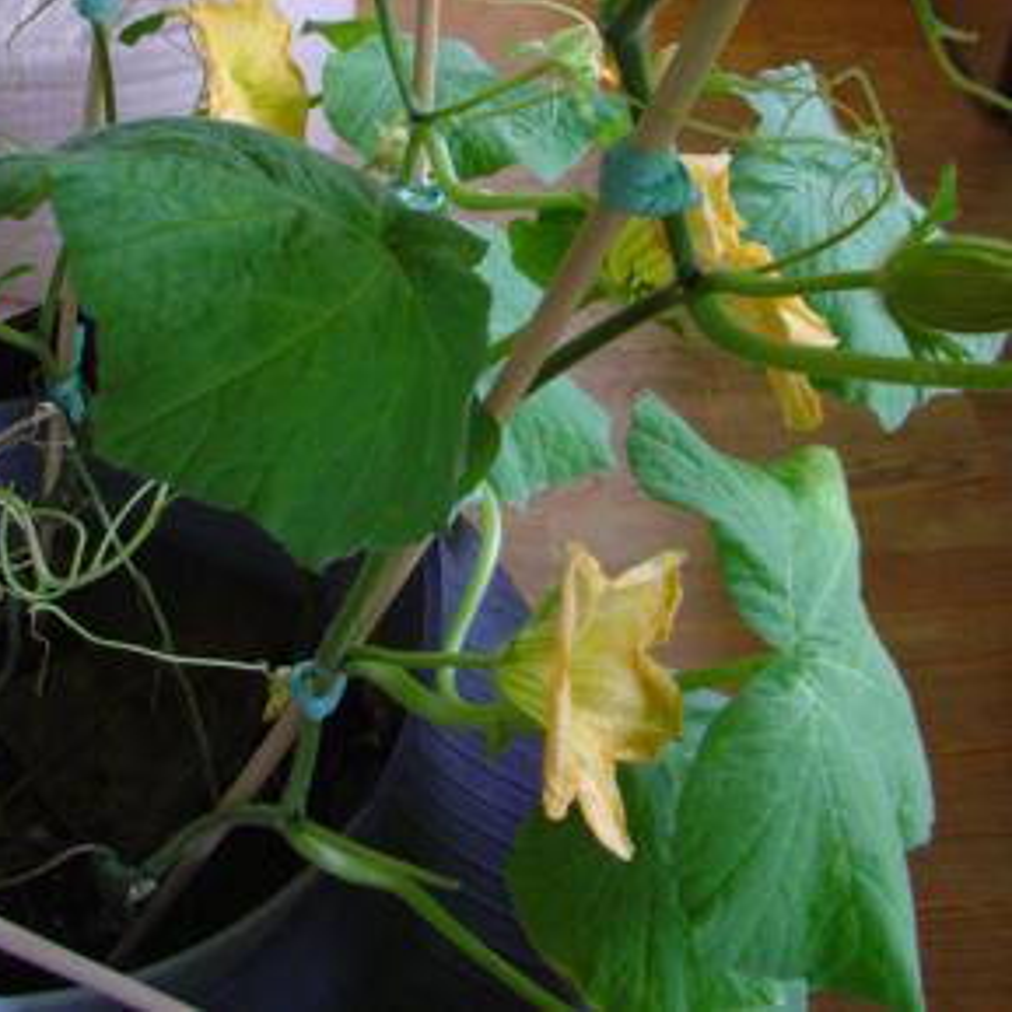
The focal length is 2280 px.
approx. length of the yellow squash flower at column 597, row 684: 9.9 centimeters
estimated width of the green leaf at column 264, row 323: 16.0 centimeters
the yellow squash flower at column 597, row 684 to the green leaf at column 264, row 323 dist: 19.7 centimeters
